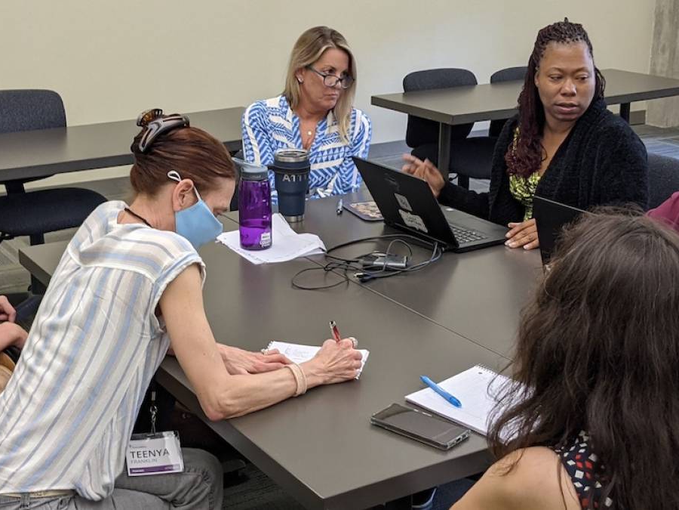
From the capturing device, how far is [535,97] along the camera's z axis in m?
3.01

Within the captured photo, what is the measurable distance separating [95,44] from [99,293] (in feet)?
15.1

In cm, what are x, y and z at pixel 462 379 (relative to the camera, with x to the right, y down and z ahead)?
(24, 24, 188)

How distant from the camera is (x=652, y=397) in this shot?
4.04 feet

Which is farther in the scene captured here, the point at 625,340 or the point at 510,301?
the point at 510,301

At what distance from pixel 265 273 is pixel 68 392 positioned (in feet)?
2.76

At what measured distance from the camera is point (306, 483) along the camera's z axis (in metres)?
1.53

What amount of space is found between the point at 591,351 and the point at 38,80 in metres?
5.33

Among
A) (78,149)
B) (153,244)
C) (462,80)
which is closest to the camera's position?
(153,244)

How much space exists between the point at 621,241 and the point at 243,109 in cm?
394

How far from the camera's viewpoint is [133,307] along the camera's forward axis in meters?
1.80

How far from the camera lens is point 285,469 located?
158 centimetres

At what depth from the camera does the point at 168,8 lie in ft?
20.5

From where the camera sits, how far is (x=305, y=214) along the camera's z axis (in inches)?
123

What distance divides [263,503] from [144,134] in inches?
48.9

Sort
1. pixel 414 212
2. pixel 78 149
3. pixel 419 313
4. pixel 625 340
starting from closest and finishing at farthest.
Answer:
1. pixel 625 340
2. pixel 419 313
3. pixel 414 212
4. pixel 78 149

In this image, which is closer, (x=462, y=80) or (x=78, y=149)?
(x=78, y=149)

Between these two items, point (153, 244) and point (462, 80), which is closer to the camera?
point (153, 244)

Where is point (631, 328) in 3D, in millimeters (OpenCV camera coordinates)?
(373, 94, 1219)

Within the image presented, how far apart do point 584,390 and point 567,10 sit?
23.4 ft

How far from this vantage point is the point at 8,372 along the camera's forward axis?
222 cm

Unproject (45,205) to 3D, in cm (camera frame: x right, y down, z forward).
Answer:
(-125, -21, 413)

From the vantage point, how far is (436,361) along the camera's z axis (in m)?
1.99
